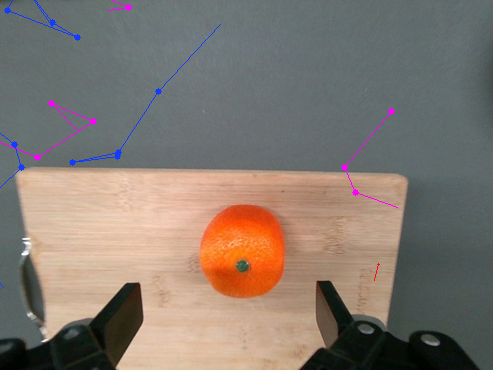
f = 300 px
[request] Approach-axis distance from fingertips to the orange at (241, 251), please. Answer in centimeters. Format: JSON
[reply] {"answer_cm": 4.6}
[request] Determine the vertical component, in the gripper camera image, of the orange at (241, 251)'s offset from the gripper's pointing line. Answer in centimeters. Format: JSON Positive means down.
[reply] {"down_cm": -1.4}
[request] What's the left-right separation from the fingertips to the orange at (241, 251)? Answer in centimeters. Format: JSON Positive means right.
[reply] {"right_cm": 0.5}
